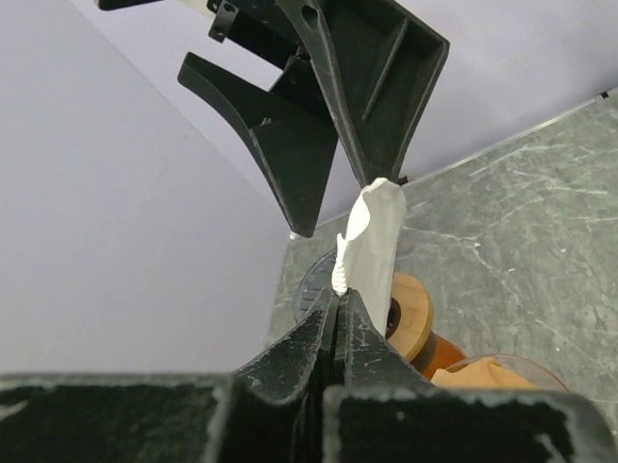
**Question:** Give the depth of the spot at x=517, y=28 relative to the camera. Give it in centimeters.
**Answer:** 66.5 centimetres

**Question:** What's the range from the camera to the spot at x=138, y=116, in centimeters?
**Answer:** 77.0 centimetres

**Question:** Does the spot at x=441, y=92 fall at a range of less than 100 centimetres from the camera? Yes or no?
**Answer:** yes

